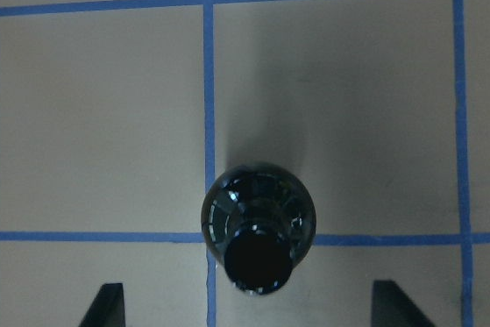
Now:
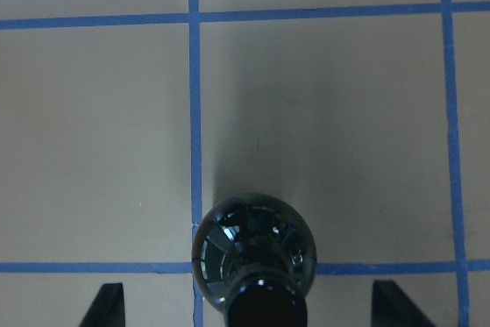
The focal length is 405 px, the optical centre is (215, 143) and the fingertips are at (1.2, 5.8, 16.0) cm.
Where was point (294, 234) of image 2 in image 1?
[295, 199]
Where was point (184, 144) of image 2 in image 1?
[198, 121]
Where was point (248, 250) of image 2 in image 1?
[249, 210]
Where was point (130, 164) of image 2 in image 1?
[147, 140]
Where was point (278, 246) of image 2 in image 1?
[279, 209]
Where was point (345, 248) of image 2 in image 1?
[352, 220]
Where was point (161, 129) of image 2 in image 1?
[177, 107]
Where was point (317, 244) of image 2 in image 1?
[320, 213]
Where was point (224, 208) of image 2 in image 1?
[231, 175]
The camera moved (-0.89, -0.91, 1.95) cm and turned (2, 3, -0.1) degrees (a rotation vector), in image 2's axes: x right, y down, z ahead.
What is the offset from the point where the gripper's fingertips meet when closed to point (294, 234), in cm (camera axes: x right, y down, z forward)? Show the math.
In image 1: (295, 199)
Lens distortion: small
With the camera's turn undone = (295, 199) rotated by (-2, -3, 0.1) degrees = (273, 213)
Shift in x = 273 - 294 = -21 px
Pixels from centre = 273 - 215 = 58 px
Depth = (focal length * move right - pixels from centre * move ahead) / shift = (405 * (-0.89) - 58 * 1.95) / (-21) = (-360.45 - 113.1) / (-21) = -473.55 / (-21) = 22.6 cm
Right of the camera = (x - centre x) * depth / focal length = (294 - 215) * 22.6 / 405 = 4.4 cm
Down from the camera = (y - centre y) * depth / focal length = (234 - 143) * 22.6 / 405 = 5.1 cm
Offset = (right, down, depth) - fingertips = (4.4, 5.1, 22.6) - (1.2, 5.8, 16.0) = (3.2, -0.7, 6.6) cm
If I closed now, would that point be between the fingertips? no
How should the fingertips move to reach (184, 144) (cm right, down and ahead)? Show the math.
In image 1: (198, 121)
Lens distortion: small
With the camera's turn undone = (198, 121) rotated by (-2, -3, 0.1) degrees = (177, 135)
Shift in y = 135 - 144 = -9 px, too small to triangulate
Depth by eye: about 38.8 cm
Right of the camera = (x - centre x) * depth / focal length = (184 - 215) * 38.8 / 405 = -3.0 cm
Down from the camera = (y - centre y) * depth / focal length = (144 - 143) * 38.8 / 405 = 0.1 cm
Offset = (right, down, depth) - fingertips = (-3.0, 0.1, 38.8) - (1.2, 5.8, 16.0) = (-4.2, -5.7, 22.8) cm
If I closed now, would that point be between the fingertips? no
